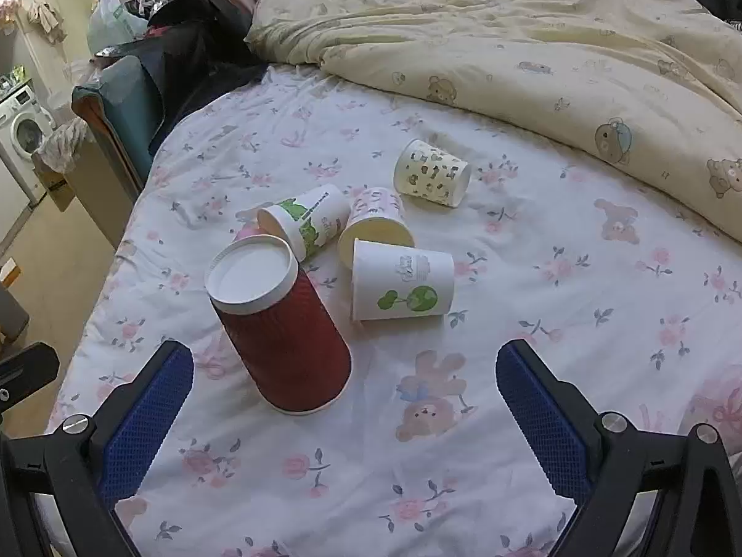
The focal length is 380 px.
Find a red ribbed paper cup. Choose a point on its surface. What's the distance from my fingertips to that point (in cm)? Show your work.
Where the fingertips would meet: at (346, 342), depth ≈ 12.9 cm
Red ribbed paper cup: at (285, 337), depth ≈ 22.7 cm
Ahead = object depth - fingertip depth = 22.7 - 12.9 = 9.8 cm
Right of the fingertips ≈ -3.7 cm
Down from the fingertips ≈ 2.5 cm
Distance = sqrt(ahead^2 + right^2 + down^2) = sqrt(9.8^2 + (-3.7)^2 + 2.5^2) = 10.8 cm
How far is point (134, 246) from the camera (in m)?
0.459
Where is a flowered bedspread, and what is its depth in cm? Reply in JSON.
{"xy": [344, 515], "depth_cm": 19.7}
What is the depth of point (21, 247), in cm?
170.2
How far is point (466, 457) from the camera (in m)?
0.211
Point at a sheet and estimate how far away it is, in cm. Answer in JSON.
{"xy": [617, 67], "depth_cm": 43.3}
